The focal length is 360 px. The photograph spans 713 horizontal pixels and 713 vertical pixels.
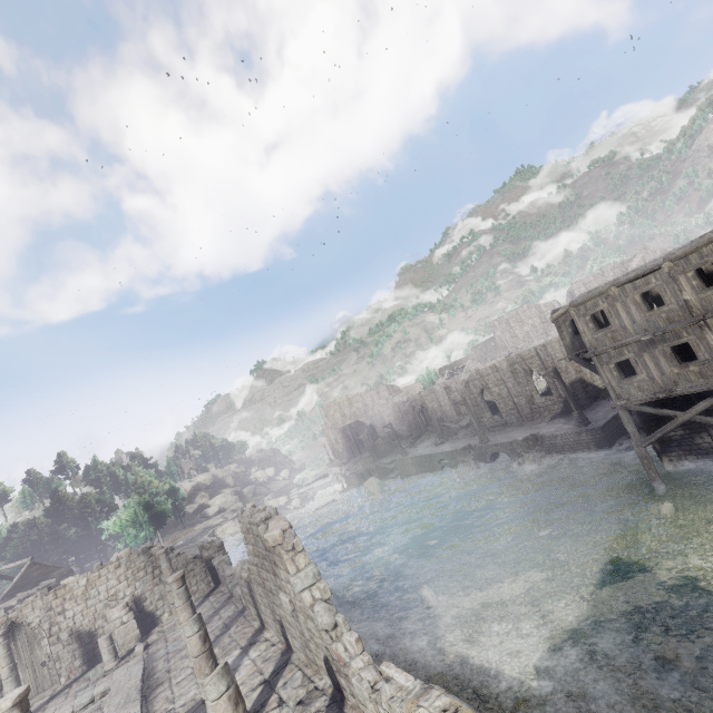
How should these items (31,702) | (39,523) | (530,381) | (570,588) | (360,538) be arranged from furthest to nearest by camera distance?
1. (39,523)
2. (530,381)
3. (360,538)
4. (31,702)
5. (570,588)

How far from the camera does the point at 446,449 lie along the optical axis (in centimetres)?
3991

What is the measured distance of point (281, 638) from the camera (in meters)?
12.9

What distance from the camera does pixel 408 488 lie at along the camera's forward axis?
3909cm

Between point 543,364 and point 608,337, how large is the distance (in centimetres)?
1567

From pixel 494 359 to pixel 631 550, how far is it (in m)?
44.3

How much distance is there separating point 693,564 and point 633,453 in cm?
1116

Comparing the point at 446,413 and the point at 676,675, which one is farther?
the point at 446,413

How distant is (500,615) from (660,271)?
16437 mm

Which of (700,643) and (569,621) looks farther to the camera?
(569,621)

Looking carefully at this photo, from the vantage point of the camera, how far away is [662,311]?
16.2m

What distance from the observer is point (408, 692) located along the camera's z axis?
6984 millimetres

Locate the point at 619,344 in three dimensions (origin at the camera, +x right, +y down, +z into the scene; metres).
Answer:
(13.18, -0.58, 17.83)

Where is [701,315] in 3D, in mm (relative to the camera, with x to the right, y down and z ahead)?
(14636, -1726, 15133)

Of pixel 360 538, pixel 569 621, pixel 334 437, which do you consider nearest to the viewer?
pixel 569 621

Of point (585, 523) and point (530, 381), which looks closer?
point (585, 523)

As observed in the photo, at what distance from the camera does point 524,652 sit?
39.8 ft

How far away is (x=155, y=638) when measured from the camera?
19.3 m

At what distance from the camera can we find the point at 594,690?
32.1 ft

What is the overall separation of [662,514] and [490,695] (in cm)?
1169

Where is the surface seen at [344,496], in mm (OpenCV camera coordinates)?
(-1650, 19720, 50281)

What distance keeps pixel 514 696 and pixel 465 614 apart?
17.3 feet

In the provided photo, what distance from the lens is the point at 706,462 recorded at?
18.0m
